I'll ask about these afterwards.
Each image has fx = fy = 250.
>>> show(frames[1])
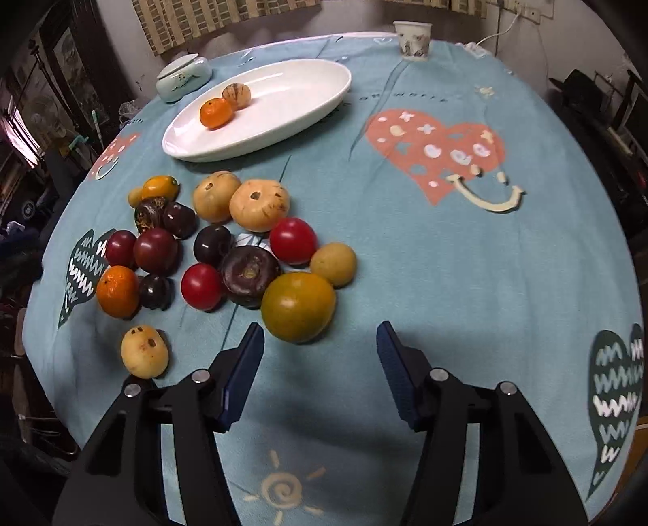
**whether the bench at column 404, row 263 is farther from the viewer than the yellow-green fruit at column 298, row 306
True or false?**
true

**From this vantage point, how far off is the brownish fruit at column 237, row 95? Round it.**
approx. 10 inches

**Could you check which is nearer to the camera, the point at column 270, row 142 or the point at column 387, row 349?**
the point at column 387, row 349

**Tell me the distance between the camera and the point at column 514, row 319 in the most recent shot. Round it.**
approx. 5 inches

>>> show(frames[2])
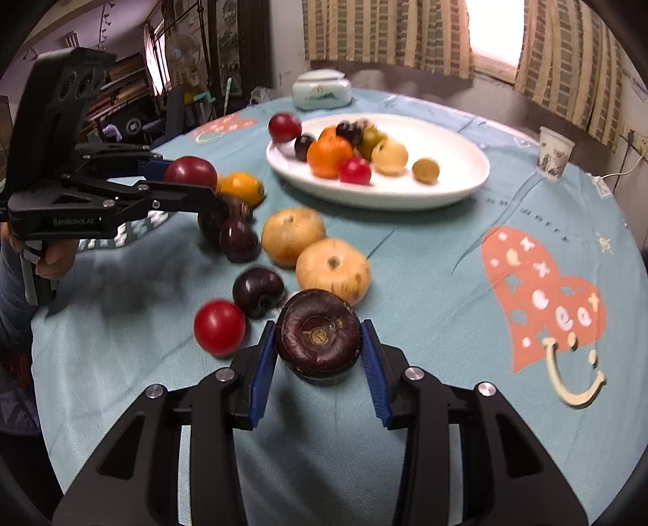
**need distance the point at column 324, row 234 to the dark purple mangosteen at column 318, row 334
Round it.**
approx. 3 inches

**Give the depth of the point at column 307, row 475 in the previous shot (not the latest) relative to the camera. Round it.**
approx. 4 inches

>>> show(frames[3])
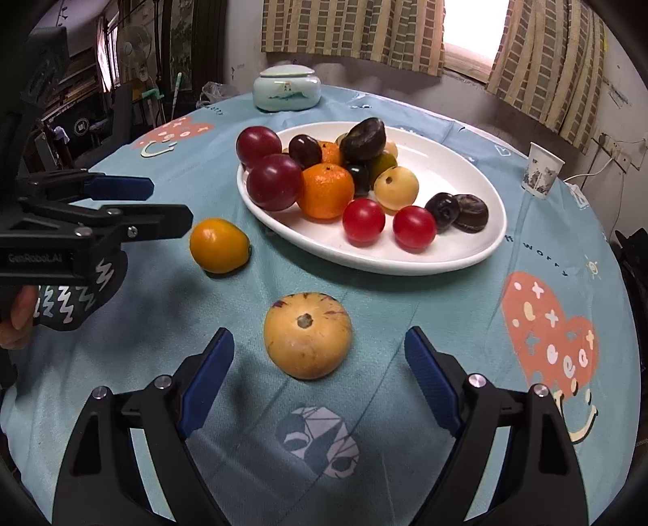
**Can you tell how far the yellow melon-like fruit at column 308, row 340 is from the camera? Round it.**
approx. 4 inches

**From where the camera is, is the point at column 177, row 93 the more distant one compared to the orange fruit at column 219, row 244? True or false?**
true

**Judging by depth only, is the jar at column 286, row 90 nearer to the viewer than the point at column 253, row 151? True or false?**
false

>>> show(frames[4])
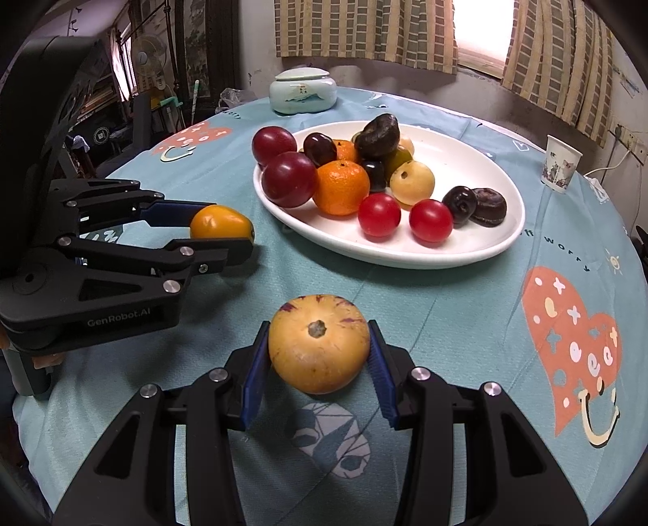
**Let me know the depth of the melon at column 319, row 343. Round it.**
approx. 4 inches

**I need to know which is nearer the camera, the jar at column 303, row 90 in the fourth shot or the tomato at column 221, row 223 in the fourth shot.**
the tomato

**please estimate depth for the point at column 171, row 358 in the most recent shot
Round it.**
approx. 5 inches

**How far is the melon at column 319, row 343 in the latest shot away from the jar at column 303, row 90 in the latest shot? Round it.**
approx. 17 inches

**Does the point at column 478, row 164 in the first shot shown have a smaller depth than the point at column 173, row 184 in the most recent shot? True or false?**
true

